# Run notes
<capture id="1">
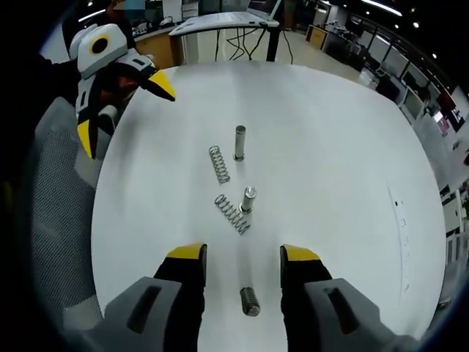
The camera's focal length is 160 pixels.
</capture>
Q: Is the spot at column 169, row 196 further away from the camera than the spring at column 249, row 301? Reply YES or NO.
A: YES
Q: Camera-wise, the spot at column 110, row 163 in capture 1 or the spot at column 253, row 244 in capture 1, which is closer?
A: The spot at column 253, row 244 in capture 1
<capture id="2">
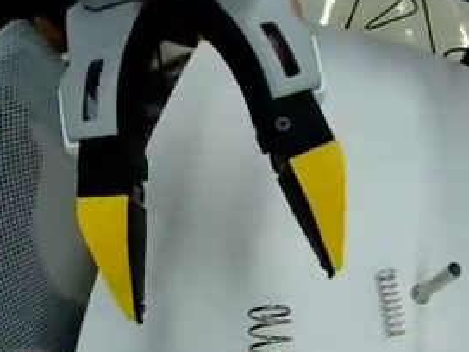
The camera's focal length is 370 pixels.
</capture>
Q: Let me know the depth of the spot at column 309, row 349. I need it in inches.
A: Roughly 9.4 in
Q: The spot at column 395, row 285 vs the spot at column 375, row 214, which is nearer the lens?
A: The spot at column 395, row 285
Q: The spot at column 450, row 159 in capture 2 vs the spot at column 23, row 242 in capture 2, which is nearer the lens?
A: The spot at column 23, row 242 in capture 2
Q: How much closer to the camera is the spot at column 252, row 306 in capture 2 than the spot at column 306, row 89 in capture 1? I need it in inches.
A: 2.6 in
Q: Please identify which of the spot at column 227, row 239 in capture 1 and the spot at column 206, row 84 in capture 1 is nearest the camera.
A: The spot at column 227, row 239 in capture 1
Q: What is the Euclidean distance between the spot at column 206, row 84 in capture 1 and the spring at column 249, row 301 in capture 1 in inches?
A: Roughly 15.5 in
